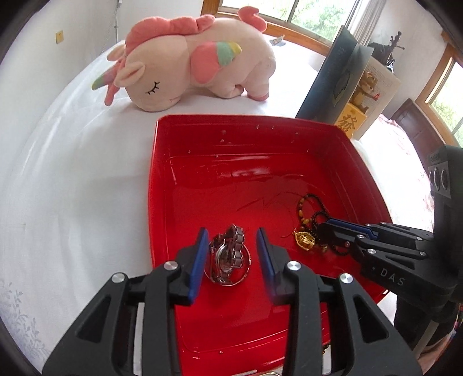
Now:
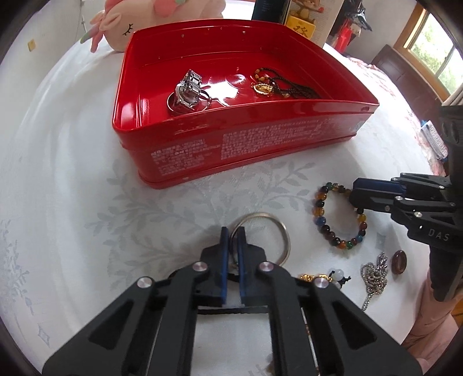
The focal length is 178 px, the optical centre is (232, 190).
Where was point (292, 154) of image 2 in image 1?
hidden
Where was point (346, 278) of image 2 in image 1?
out of view
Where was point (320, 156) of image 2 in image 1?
hidden
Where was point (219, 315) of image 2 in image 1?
out of view
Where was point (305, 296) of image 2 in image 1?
on the gripper
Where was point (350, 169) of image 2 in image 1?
hidden
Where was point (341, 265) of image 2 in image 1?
out of view
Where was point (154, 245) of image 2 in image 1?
out of view
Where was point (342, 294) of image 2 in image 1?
on the gripper
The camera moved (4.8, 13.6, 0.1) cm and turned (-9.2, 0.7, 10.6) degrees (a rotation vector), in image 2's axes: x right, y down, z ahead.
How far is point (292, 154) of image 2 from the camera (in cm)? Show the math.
Match in image 1: hidden, so can't triangulate
Estimated depth: about 16.4 cm
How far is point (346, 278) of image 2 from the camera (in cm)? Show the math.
Match in image 1: out of view, so can't triangulate
Estimated depth: about 11.6 cm
